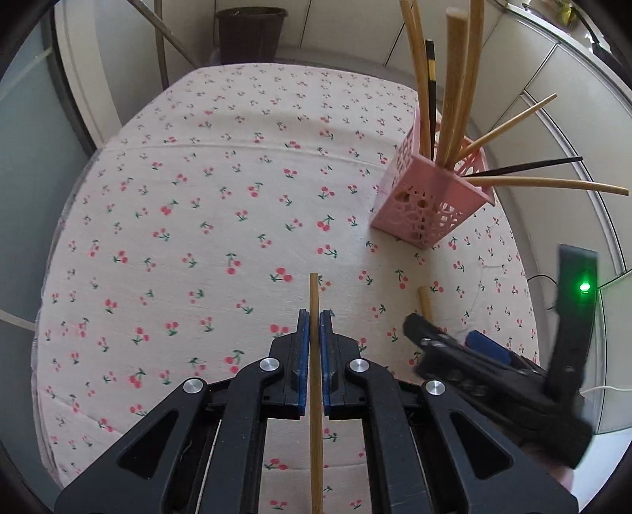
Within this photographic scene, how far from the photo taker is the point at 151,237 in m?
0.183

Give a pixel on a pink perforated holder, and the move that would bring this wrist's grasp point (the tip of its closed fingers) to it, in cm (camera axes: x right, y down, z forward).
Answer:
(430,197), offset (8.9, -8.2, 4.0)

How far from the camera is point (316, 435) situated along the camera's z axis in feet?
0.348

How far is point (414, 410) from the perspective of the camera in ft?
0.198

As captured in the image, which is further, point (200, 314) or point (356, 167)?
point (356, 167)

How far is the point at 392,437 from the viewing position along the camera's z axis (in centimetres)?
4.5

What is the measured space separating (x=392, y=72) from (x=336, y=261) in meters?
1.175

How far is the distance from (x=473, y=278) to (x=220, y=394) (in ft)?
0.897

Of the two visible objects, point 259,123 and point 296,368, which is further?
point 259,123

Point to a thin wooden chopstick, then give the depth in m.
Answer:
(315, 379), 0.115 m

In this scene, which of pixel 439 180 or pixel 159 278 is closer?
pixel 439 180

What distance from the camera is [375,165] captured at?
0.882ft

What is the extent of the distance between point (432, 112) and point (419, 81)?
1.16 inches

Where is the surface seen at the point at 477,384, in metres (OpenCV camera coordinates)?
(0.085, 0.066, 0.094)

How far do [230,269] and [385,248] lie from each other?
0.141 m

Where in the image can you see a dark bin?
[248, 35]

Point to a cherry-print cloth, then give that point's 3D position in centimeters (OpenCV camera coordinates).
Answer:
(197,197), at (-11.3, -5.8, 20.8)

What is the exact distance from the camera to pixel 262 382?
0.067m

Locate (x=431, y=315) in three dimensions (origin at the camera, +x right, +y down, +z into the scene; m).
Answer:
(0.108, 0.053, 0.204)

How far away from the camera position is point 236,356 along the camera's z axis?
0.537 feet

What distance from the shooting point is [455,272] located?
0.234 m
